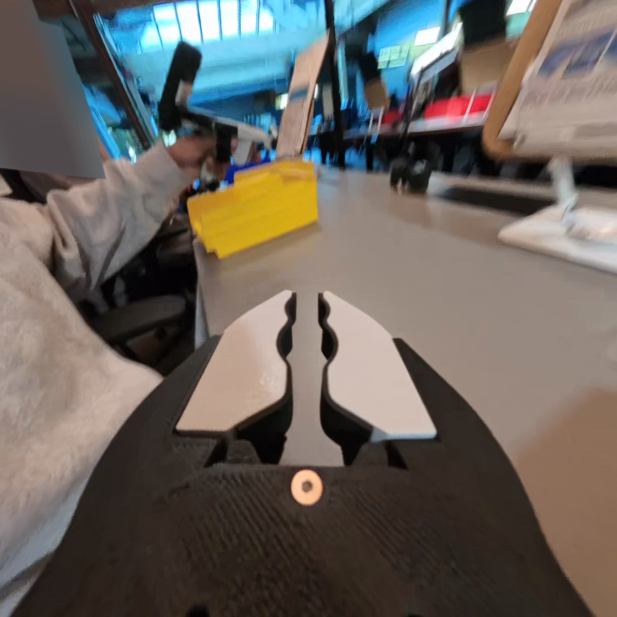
Depth estimate for the grey sleeve at (67, 267), please.
A: 55 cm B: 39 cm C: 79 cm D: 27 cm
-> B
Depth estimate for the yellow bin at (257, 207), please.
A: 146 cm B: 91 cm C: 57 cm D: 233 cm
-> C
Depth estimate for pixel (287, 119), please.
A: 201 cm B: 315 cm C: 128 cm
-> C
Depth estimate for the grey table at (400, 300), please.
A: 35 cm B: 16 cm C: 8 cm
-> A
Depth estimate for pixel (53, 344), please.
A: 70 cm B: 24 cm C: 41 cm D: 14 cm
-> B
Depth estimate for pixel (23, 228), please.
A: 15 cm B: 7 cm C: 34 cm
-> C
Based on this photo, what's the distance between the grey sleeve at (67, 267) and pixel (16, 360)?
A: 16 cm B: 26 cm C: 10 cm
-> B
